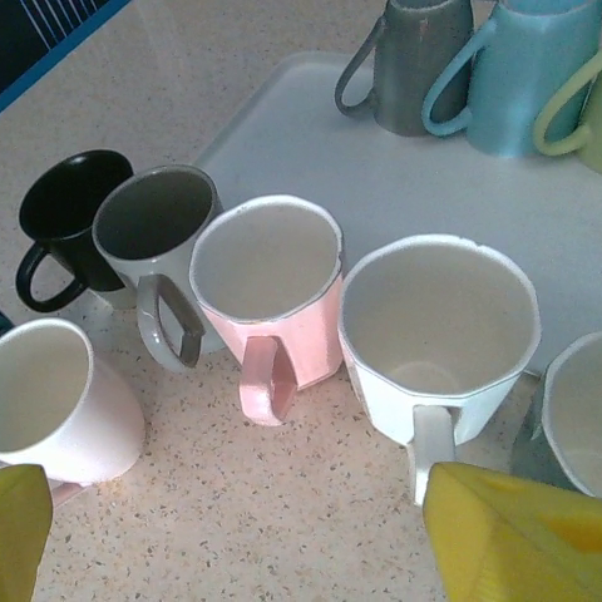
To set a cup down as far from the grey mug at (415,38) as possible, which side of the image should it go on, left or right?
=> Left.
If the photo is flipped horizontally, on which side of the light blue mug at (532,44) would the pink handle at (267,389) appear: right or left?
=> Right.
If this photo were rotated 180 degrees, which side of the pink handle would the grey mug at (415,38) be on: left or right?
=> Left.
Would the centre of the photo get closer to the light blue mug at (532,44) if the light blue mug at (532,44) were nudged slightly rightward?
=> No.
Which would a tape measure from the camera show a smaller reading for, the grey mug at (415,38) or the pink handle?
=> The pink handle.
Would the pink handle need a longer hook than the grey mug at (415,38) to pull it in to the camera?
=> No.
